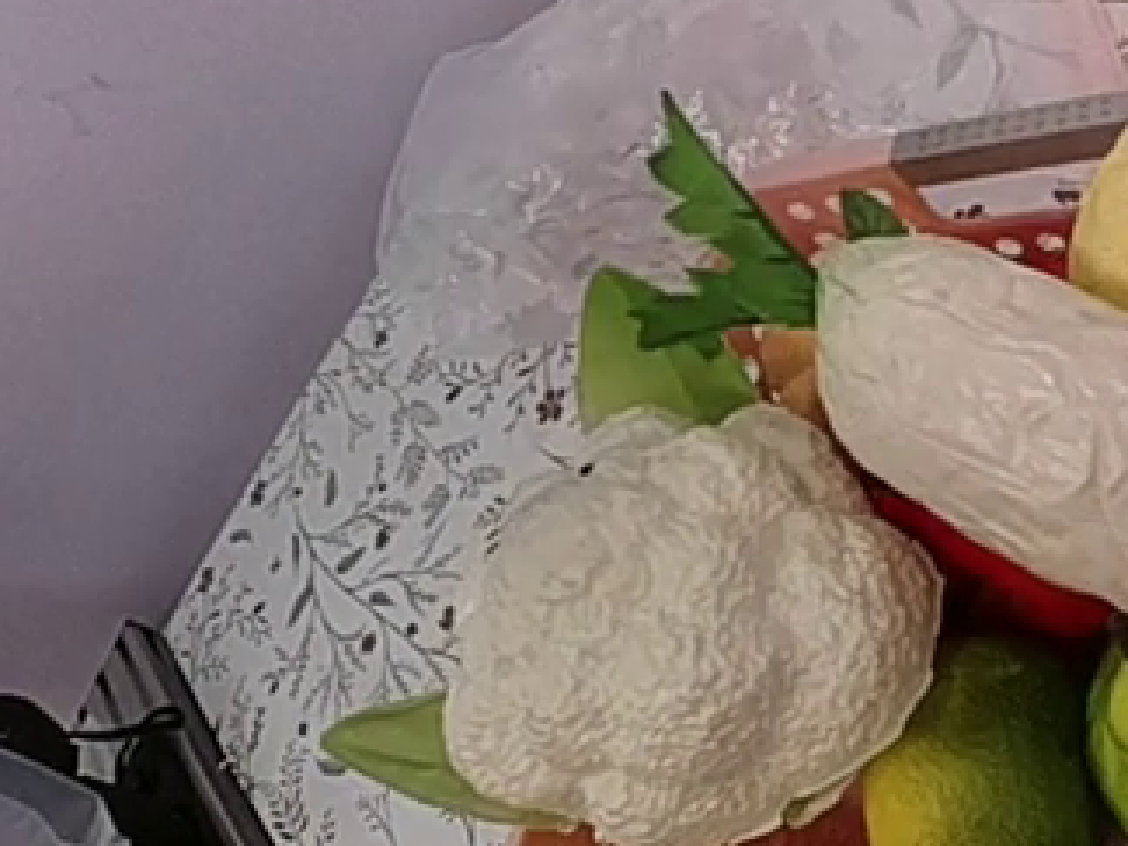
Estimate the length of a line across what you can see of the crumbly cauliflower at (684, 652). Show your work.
Real size: about 9.5 cm
Opposite edges: (538, 491), (823, 805)
Apparent size = sqrt((823 - 538)^2 + (805 - 491)^2) = 424 px
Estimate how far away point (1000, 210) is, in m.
0.325
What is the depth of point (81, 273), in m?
0.679
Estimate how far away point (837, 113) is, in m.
0.484
